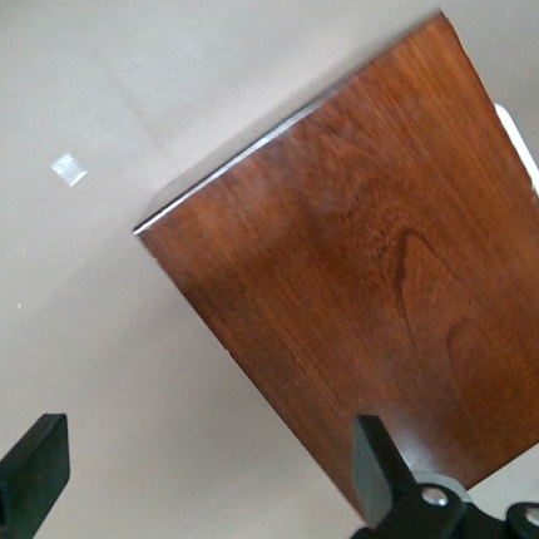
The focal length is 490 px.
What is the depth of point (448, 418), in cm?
38.3
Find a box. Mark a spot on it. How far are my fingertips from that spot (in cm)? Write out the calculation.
Where the fingertips would meet: at (211, 427), depth ≈ 16.4 cm
Box: at (390, 300), depth ≈ 35.7 cm
Ahead = object depth - fingertip depth = 35.7 - 16.4 = 19.3 cm
Right of the fingertips ≈ 11.9 cm
Down from the fingertips ≈ -2.1 cm
Distance = √(ahead² + right² + down²) = √(19.3² + 11.9² + (-2.1)²) = 22.8 cm
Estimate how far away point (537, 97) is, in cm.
55.0
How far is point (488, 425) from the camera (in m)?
0.388
